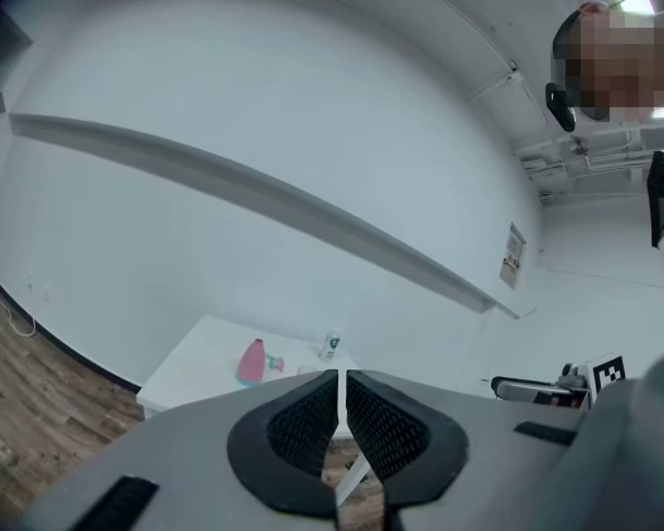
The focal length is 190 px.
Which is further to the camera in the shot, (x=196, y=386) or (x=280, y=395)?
(x=196, y=386)

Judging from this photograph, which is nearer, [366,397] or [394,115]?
[366,397]

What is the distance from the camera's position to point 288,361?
76.0 cm

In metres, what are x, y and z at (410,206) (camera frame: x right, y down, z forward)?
(0.459, -0.355, 1.045)

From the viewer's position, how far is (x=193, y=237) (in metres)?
0.88

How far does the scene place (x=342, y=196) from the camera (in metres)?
0.93

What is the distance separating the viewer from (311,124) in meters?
0.85

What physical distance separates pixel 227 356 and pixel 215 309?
403mm

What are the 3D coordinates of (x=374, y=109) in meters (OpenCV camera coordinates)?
(0.234, -0.931, 0.944)

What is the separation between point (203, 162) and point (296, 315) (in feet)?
3.23

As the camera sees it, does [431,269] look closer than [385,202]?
No

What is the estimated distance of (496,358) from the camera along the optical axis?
5.259 feet

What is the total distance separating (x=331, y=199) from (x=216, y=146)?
601mm

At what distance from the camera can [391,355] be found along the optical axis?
124.5 centimetres

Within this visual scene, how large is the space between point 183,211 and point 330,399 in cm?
115.2

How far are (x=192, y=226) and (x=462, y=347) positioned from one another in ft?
7.49

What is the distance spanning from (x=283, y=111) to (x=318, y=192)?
18.38 inches

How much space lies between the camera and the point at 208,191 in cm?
88.8

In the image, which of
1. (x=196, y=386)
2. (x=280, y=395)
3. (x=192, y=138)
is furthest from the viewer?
(x=192, y=138)

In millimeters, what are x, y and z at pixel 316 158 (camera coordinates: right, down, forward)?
(-81, -527, 875)

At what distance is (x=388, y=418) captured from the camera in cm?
6.6

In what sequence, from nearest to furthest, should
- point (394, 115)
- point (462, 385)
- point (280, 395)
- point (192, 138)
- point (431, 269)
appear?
point (280, 395) < point (192, 138) < point (394, 115) < point (431, 269) < point (462, 385)

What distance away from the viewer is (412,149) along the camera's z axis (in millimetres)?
1031
